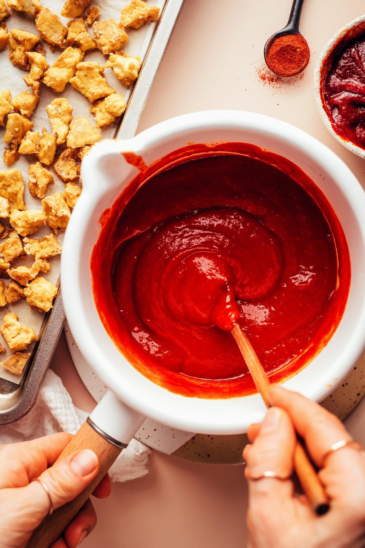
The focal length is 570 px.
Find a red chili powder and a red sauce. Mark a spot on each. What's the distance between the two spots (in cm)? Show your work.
Red chili powder: pixel (288, 55), depth ≈ 40.1 cm
Red sauce: pixel (220, 268), depth ≈ 36.7 cm
Gap across the image ≈ 15.8 cm
Depth gap = 40.1 − 36.7 = 3.4 cm
Total distance = √(gap across the image² + depth gap²) = √(15.8² + 3.4²) = 16.2 cm
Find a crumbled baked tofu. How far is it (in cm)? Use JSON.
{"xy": [60, 118], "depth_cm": 40.4}
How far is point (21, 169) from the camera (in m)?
0.42
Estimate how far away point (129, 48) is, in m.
0.40
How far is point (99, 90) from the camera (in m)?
0.40
